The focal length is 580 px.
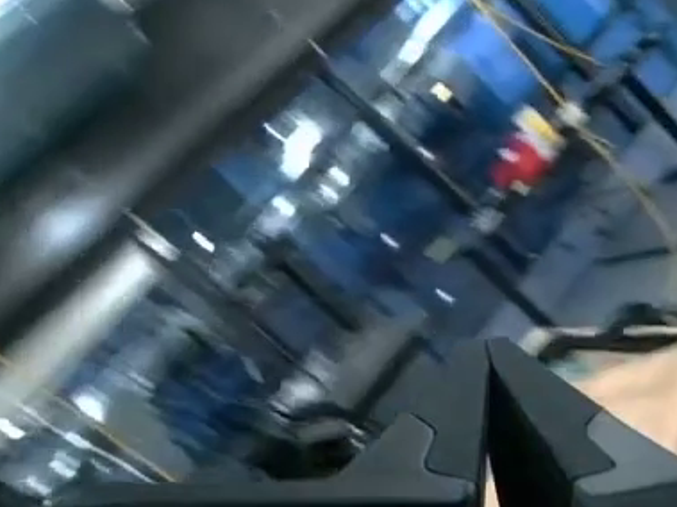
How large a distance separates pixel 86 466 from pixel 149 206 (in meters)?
1.57

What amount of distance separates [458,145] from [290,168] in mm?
1101

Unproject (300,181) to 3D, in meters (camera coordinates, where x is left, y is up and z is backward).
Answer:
(0.217, 0.454, -3.756)

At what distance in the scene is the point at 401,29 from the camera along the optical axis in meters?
3.82

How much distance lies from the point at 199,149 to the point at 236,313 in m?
1.02

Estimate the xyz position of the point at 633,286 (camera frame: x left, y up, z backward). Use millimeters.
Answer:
(-1526, -170, -2812)

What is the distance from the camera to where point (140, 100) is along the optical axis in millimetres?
3674

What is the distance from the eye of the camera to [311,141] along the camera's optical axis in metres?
3.76

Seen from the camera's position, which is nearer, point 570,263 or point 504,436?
point 504,436

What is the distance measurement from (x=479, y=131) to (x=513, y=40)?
67.0 centimetres

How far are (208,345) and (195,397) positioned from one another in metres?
0.32

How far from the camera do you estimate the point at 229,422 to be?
3.67 meters

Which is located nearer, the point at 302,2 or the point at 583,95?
the point at 583,95

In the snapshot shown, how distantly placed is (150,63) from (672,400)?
3.79m

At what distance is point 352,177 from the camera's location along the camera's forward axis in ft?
12.41

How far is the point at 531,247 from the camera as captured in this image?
3.84m

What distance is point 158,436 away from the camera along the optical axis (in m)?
3.65

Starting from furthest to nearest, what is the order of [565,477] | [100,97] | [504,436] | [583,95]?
1. [100,97]
2. [583,95]
3. [504,436]
4. [565,477]

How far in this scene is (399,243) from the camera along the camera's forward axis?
380.9cm

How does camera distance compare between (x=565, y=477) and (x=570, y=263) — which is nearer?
(x=565, y=477)

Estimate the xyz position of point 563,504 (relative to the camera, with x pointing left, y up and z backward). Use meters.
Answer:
(-0.024, -0.027, -0.059)

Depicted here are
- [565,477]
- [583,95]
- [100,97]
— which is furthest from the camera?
[100,97]

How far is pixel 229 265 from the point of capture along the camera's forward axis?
12.188 ft
